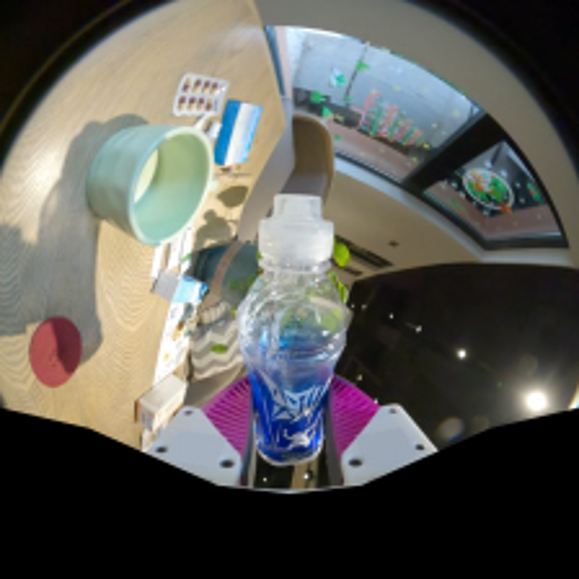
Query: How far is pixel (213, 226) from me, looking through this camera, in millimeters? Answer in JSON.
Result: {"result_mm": 368}
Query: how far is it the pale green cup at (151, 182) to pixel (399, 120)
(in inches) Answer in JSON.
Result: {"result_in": 49.7}
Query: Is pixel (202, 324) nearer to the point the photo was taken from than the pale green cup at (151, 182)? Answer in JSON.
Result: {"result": false}
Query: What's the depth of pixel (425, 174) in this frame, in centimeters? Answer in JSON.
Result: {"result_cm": 115.8}
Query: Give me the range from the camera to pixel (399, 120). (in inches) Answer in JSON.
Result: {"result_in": 33.1}
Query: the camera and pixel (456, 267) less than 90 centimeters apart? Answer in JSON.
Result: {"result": false}
